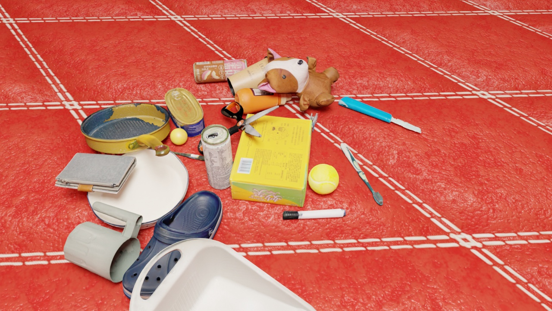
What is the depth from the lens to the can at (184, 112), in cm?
99.6
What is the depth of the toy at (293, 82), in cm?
99.2
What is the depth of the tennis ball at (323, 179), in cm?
84.6
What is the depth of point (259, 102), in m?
0.995
